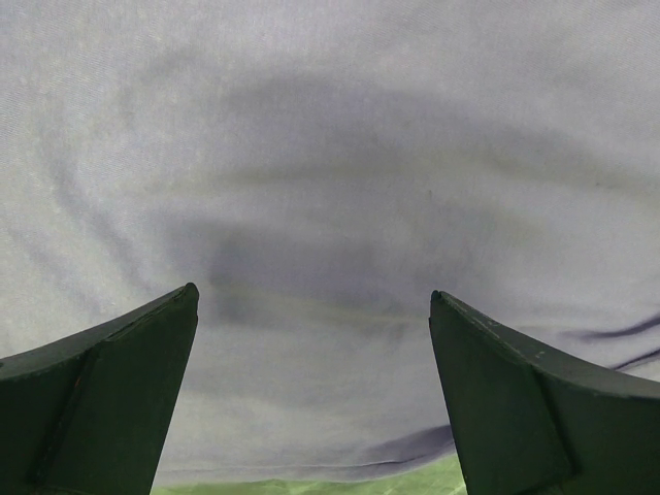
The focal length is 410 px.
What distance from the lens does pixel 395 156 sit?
0.158m

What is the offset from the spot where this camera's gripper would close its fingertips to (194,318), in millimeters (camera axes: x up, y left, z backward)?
(-7, 43, 3)

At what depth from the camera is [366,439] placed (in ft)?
0.709

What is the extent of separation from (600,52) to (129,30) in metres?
0.171

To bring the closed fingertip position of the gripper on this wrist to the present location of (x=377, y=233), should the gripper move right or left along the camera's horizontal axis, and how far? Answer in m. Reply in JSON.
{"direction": "right", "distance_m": 0.027}

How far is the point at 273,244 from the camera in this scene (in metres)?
0.167

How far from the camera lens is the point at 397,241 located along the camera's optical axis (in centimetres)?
17.3

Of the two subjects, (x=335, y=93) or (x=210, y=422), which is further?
(x=210, y=422)

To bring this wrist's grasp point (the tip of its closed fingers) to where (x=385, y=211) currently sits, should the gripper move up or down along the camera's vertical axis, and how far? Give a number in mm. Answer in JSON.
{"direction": "up", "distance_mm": 33}

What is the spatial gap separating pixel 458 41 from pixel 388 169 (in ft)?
0.170

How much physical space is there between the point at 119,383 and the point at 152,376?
1.8cm

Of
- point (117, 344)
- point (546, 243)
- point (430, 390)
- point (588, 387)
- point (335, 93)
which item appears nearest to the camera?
point (588, 387)

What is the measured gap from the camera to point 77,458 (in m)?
0.079

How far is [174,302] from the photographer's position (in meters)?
0.128

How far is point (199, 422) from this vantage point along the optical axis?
198mm

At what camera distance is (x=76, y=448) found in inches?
3.12

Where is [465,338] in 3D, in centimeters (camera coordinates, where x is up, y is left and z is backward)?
(-2.4, -3.8, -11.0)

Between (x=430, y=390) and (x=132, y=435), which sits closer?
(x=132, y=435)

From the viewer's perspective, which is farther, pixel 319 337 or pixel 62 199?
pixel 319 337

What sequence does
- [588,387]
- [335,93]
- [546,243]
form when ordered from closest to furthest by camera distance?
[588,387]
[335,93]
[546,243]

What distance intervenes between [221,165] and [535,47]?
12.6cm

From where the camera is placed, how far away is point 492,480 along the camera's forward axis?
92mm

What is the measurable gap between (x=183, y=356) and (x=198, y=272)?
42mm

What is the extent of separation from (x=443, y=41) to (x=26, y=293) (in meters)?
0.190

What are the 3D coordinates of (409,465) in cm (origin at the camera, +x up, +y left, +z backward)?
(-12.2, -4.6, -22.8)

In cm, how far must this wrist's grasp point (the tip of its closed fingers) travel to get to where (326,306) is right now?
3.3

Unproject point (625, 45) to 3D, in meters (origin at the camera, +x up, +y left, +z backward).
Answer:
(0.078, -0.114, -0.153)
